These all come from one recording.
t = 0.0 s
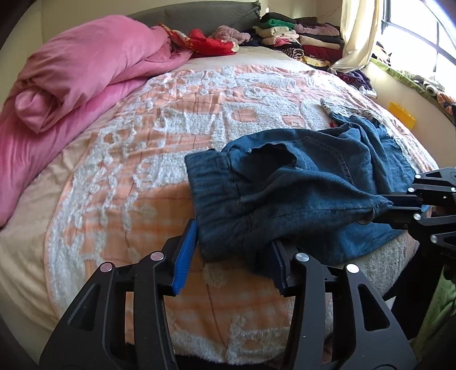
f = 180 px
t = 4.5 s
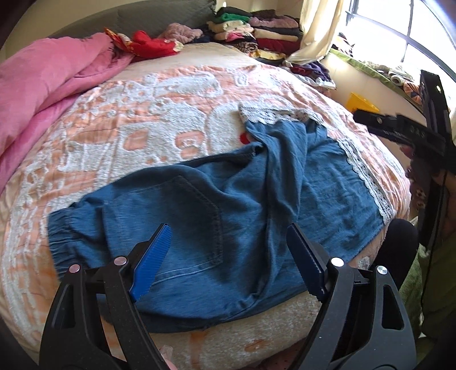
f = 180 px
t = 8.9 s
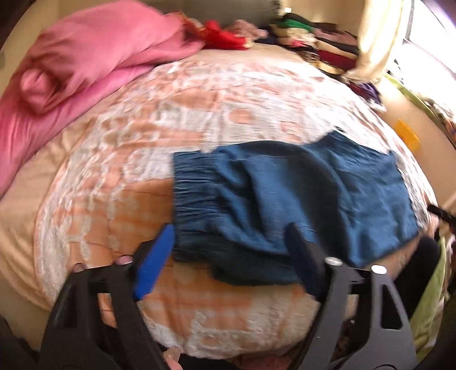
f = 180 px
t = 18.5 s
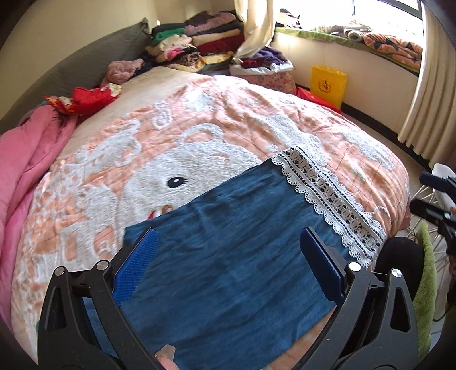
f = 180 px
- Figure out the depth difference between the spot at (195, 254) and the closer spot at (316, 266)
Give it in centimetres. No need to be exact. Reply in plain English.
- Depth difference is 11 cm.
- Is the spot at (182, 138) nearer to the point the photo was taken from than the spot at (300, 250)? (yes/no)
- No
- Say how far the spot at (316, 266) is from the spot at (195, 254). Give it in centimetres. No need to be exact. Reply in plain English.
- That's roughly 14 cm.
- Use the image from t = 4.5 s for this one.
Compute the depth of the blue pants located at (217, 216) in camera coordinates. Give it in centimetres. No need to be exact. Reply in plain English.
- I'd estimate 17 cm.
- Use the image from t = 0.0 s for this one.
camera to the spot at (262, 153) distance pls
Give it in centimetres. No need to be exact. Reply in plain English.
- 15 cm.
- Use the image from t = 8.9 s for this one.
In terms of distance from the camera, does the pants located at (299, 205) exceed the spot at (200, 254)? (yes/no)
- Yes
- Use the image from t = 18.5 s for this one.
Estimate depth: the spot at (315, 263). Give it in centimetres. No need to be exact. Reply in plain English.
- Roughly 8 cm.
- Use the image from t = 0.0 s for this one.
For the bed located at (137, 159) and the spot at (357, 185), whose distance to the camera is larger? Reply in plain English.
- My answer is the bed located at (137, 159).
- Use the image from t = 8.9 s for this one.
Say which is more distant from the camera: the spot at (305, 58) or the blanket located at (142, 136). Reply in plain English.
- The more distant is the spot at (305, 58).
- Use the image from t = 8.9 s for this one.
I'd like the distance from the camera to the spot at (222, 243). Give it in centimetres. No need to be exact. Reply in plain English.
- The depth is 13 cm.
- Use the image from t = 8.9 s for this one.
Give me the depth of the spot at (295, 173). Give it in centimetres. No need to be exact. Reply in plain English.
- Looks like 20 cm.
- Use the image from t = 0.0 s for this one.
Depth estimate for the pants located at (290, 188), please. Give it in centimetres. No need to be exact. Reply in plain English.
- It's about 11 cm away.
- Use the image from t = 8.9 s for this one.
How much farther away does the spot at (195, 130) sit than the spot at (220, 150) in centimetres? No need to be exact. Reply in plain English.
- Something like 8 cm.
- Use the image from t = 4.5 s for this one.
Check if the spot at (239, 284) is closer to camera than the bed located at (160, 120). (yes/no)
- Yes
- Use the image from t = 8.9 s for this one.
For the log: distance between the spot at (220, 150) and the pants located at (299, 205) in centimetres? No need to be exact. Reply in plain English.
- Somewhere around 11 cm.
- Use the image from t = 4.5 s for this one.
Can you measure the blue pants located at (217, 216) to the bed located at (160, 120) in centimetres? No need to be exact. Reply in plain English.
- Just about 23 cm.
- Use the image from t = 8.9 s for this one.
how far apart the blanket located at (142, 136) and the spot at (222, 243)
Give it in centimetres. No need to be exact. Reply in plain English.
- Best guess: 22 cm.
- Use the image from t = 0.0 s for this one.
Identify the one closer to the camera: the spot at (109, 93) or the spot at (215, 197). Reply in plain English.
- It looks like the spot at (215, 197) is nearer.
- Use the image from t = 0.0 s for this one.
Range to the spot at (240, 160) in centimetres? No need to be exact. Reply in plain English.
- It's roughly 16 cm from the lens.
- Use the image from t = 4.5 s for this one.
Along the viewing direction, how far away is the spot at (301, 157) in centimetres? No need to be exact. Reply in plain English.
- Somewhere near 23 cm.
